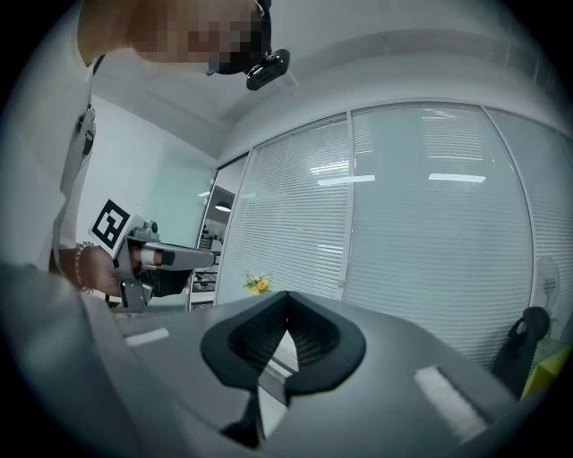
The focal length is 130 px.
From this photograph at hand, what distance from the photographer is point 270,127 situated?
133.2 centimetres

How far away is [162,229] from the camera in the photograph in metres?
1.420

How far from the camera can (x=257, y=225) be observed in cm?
106.2

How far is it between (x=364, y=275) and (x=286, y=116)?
159.3cm

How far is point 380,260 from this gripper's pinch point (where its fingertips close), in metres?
0.614

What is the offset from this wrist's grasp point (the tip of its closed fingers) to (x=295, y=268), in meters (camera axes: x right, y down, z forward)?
(0.053, 0.199, 0.678)

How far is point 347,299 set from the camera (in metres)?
0.572

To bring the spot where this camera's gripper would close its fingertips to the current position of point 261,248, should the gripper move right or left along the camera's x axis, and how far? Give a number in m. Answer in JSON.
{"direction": "left", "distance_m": 0.180}

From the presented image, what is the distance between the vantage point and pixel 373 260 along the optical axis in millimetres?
551

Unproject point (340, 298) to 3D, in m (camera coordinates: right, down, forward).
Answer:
(0.255, 0.344, 0.579)

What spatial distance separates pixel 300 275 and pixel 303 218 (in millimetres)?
347

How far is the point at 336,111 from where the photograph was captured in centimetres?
84.9

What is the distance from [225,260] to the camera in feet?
3.968

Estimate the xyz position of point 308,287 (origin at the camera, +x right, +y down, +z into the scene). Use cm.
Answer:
(11.7, 33.8, 70.7)

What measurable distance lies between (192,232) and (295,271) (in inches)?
68.12

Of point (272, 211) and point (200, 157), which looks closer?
point (272, 211)

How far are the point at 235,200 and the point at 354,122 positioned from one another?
1.258 meters

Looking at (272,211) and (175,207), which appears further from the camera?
(175,207)

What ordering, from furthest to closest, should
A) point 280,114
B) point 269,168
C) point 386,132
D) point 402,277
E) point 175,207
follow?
point 175,207, point 280,114, point 269,168, point 386,132, point 402,277

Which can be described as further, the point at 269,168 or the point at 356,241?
the point at 269,168

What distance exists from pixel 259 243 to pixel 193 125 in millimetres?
2236

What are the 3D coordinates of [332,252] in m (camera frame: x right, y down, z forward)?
(0.237, 0.137, 0.682)

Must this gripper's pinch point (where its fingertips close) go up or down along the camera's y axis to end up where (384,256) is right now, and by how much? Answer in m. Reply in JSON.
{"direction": "down", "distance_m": 0.081}

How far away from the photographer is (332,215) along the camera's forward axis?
28.79 inches

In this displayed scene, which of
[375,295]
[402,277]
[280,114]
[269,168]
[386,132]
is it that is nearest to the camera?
[402,277]

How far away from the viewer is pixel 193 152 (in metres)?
1.652

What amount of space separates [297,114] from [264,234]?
1238 millimetres
